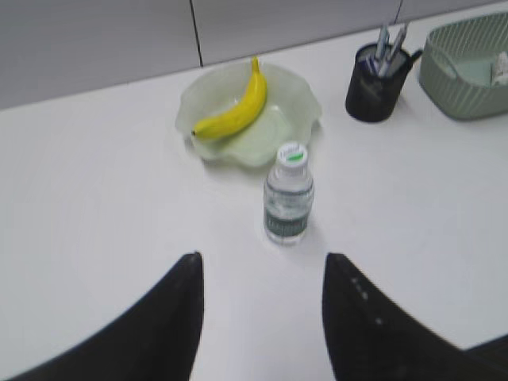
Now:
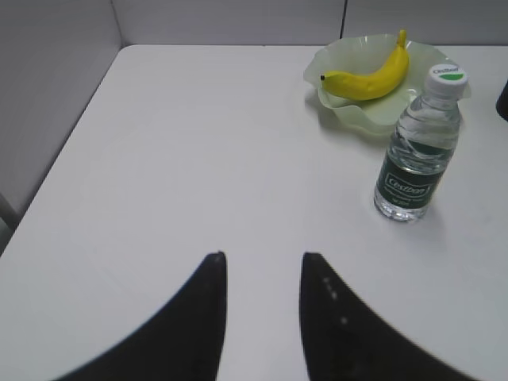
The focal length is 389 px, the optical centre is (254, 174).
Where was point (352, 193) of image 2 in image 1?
[247, 229]
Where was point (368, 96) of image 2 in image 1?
[239, 127]
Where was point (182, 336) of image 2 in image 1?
on the gripper
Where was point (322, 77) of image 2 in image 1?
[193, 132]
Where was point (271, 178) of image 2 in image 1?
[177, 235]
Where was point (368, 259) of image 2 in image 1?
[272, 289]
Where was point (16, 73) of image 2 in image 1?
out of view
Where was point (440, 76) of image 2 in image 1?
[287, 159]
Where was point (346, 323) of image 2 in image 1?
on the gripper
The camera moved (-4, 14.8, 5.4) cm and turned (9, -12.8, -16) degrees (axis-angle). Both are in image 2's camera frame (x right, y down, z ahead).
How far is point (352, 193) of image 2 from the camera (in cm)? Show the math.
Match in image 1: (247, 229)
Lens distortion: small
Without the rotation = (247, 229) rotated by (-9, 12.8, 16) degrees = (311, 302)
Parallax in y = 302 − 193 = 109 px
Pixels from centre = 302 − 174 = 128 px
Depth = (focal length × move down − pixels from centre × move ahead) ÷ parallax = (389 × 14.8 − 128 × 5.4) ÷ 109 = (5757.2 − 691.2) ÷ 109 = 5066 ÷ 109 = 46.5 cm
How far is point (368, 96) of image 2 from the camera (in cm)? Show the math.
Match in image 1: (239, 127)
Lens distortion: small
Without the rotation = (239, 127) rotated by (-9, 12.8, 16) degrees = (331, 197)
Parallax in y = 197 − 96 = 101 px
Pixels from centre = 197 − 174 = 23 px
Depth = (focal length × move down − pixels from centre × move ahead) ÷ parallax = (389 × 14.8 − 23 × 5.4) ÷ 101 = (5757.2 − 124.2) ÷ 101 = 5633 ÷ 101 = 55.8 cm
